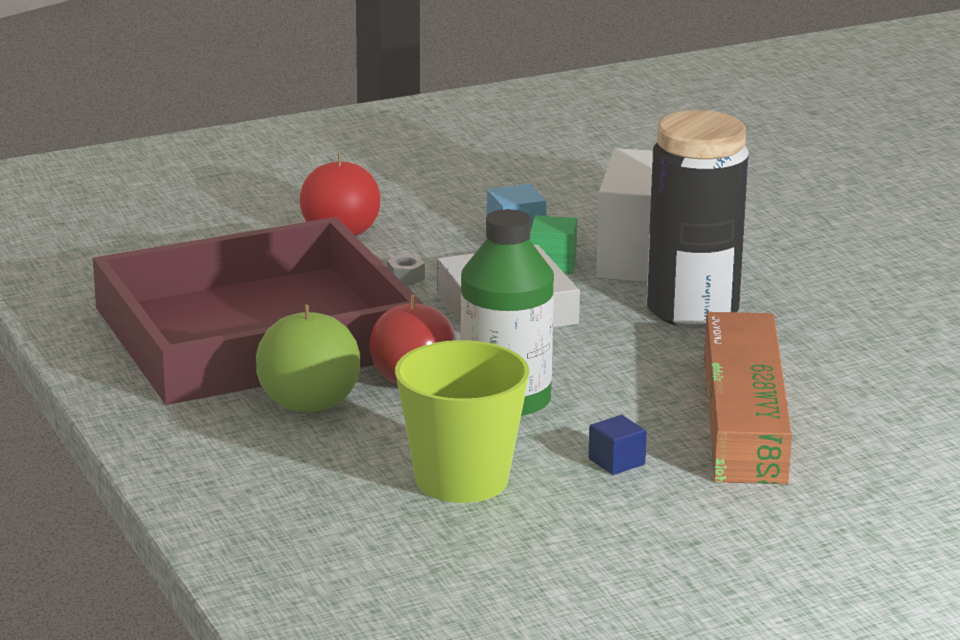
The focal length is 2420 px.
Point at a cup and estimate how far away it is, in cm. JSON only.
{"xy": [462, 431], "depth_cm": 151.3}
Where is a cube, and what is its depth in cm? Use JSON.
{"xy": [617, 444], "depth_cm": 156.9}
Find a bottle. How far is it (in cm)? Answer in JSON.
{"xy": [512, 300], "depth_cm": 161.4}
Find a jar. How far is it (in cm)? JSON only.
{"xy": [696, 217], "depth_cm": 173.6}
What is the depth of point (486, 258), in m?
1.620
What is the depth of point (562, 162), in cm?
207.3
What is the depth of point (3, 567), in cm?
308.1
